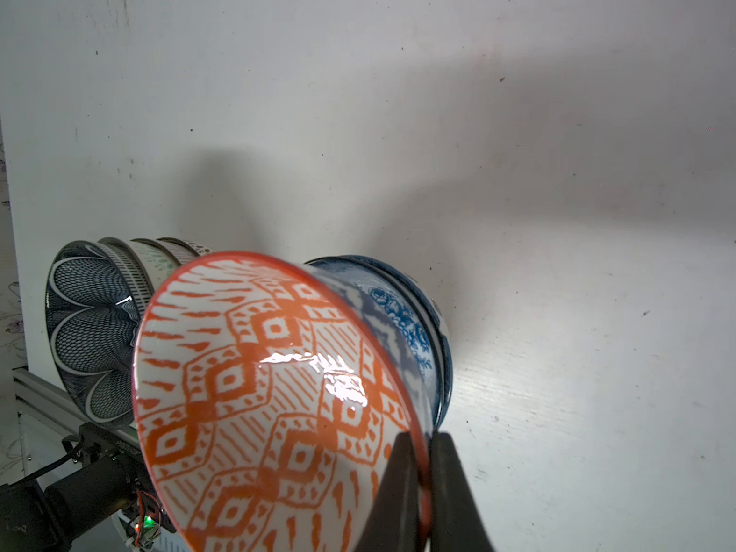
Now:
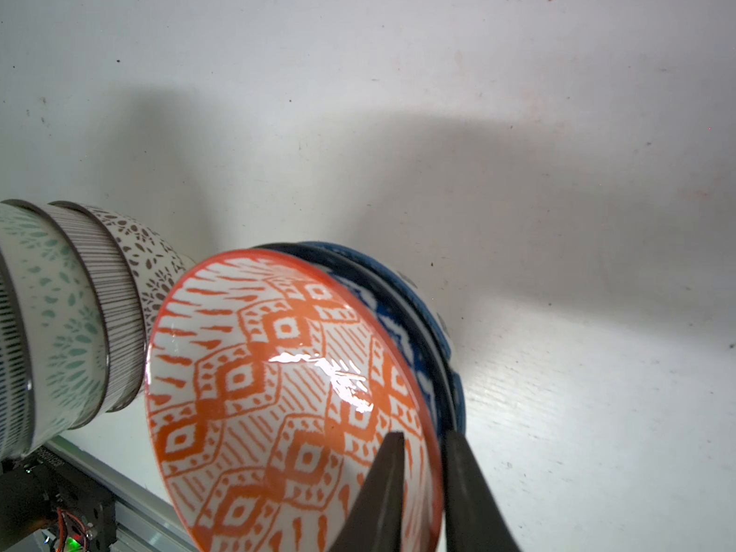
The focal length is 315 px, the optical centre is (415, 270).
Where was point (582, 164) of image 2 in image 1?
[531, 191]
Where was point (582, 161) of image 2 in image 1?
[531, 189]
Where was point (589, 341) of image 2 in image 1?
[547, 318]
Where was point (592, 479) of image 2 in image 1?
[558, 424]
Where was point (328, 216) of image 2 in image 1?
[352, 237]
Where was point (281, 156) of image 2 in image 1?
[316, 195]
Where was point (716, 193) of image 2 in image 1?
[623, 206]
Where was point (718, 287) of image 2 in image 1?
[632, 272]
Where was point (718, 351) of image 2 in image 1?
[636, 318]
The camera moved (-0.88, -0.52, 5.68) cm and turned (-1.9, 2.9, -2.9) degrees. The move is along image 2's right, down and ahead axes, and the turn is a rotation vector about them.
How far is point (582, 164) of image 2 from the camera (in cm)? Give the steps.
Same point in image 1: (531, 191)
Lens distortion: small
Without the rotation = (531, 191) rotated by (1.9, -2.9, 2.9) degrees = (518, 187)
Parallax in x = 518 − 582 = -64 px
Pixels from centre = 518 − 415 = 103 px
Depth = (focal length × move right − pixels from centre × move ahead) / parallax = (315 × (-0.88) − 103 × 5.68) / (-64) = (-277.2 − 585.04) / (-64) = -862.24 / (-64) = 13.5 cm
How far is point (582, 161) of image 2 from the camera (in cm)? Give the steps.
Same point in image 1: (531, 189)
Lens distortion: small
Without the rotation = (531, 189) rotated by (1.9, -2.9, 2.9) degrees = (518, 185)
Parallax in x = 518 − 582 = -64 px
Pixels from centre = 518 − 415 = 103 px
Depth = (focal length × move right − pixels from centre × move ahead) / parallax = (315 × (-0.88) − 103 × 5.68) / (-64) = (-277.2 − 585.04) / (-64) = -862.24 / (-64) = 13.5 cm
